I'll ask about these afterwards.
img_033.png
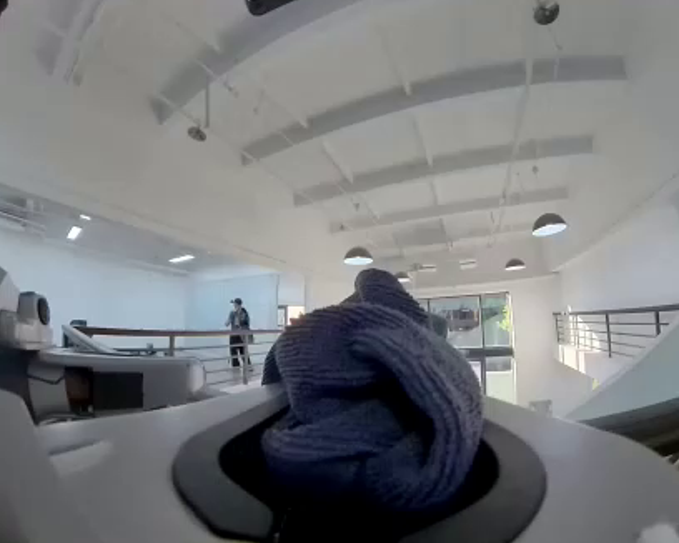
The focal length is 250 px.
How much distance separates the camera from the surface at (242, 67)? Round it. 1.5 meters.
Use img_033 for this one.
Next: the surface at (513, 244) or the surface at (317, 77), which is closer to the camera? The surface at (317, 77).
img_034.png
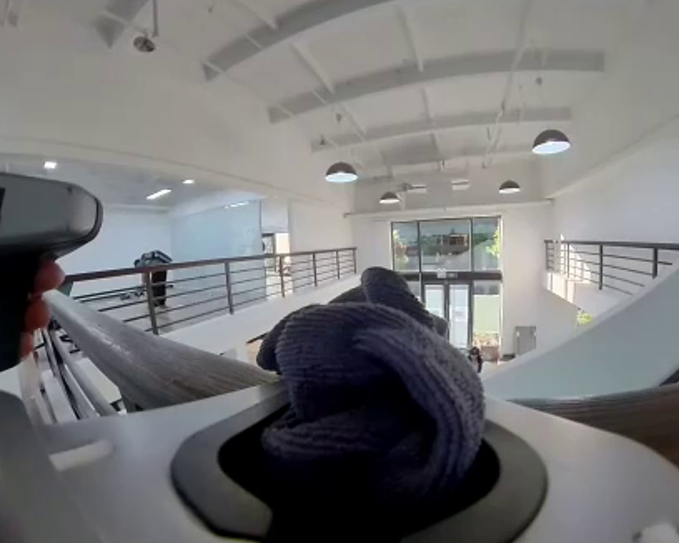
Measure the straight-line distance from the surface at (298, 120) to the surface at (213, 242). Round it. 2.9 meters.
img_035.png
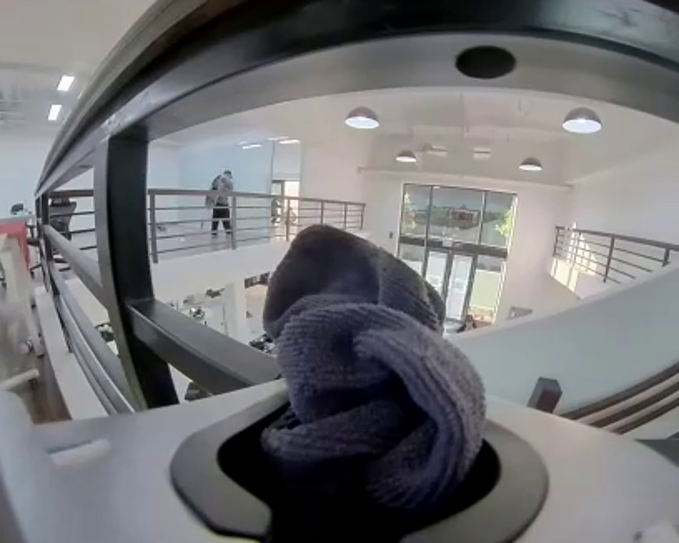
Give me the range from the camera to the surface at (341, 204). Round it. 5.2 meters.
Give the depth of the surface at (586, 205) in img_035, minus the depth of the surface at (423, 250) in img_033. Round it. -2.7 meters.
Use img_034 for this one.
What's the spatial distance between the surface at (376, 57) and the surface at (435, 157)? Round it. 2.6 meters.
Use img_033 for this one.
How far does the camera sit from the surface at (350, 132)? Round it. 2.6 meters.
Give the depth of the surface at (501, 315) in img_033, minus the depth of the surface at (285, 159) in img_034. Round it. 1.2 meters.
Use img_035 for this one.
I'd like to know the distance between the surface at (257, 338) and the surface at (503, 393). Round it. 3.3 meters.
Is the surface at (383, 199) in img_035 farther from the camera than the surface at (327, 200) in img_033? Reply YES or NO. YES.
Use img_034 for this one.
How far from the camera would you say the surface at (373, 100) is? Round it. 3.0 meters.
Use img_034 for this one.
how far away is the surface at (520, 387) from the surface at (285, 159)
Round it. 4.1 meters.
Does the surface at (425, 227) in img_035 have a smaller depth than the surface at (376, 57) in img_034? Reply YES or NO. NO.
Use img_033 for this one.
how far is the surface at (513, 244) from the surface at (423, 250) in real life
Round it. 2.1 meters.
